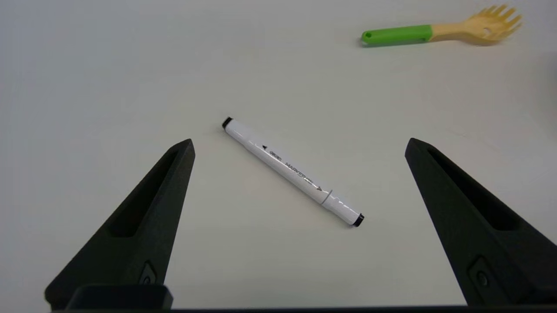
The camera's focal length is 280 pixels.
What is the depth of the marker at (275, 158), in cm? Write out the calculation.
Actual size ≈ 15.3 cm
Edge pixels: (224, 120), (360, 222)
Size in pixels = √((360 − 224)² + (222 − 120)²) = 170 px
Depth = focal length × actual size ÷ size in pixels = 280 × 15.3 ÷ 170 = 25.2 cm
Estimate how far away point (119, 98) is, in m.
0.28
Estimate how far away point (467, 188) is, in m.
0.09
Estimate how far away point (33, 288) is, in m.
0.22
